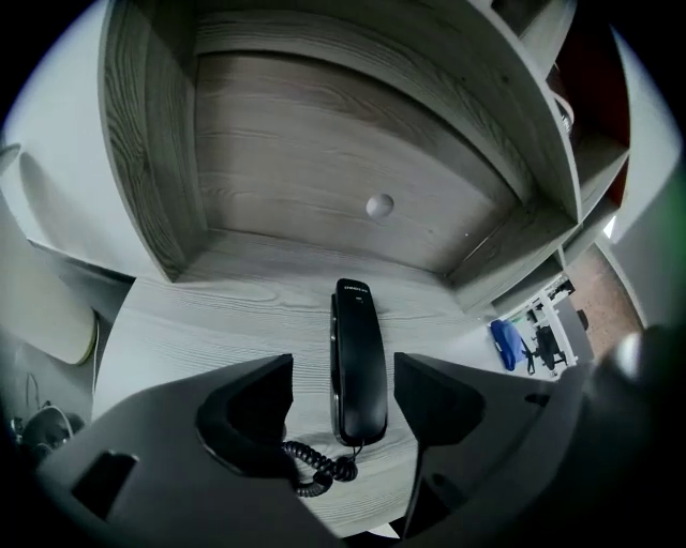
Q1. Distance of point (192, 252) relative to point (415, 208), in metres? Number only.
A1. 0.386

Q2. How far is point (348, 247) from me, looking through this camera, in metres? Number only.
A2. 0.330

Q3. i need the depth for point (192, 252)
In metres, please. Number only.
A3. 0.204

Q4. What is the distance between the camera and point (304, 206), in metres? Number only.
A4. 0.249

Q5. depth from camera for point (349, 361)
In metres, please. Number only.
A5. 0.144

Q6. What's the camera depth reading for point (415, 208), in metres? Number only.
A6. 0.265

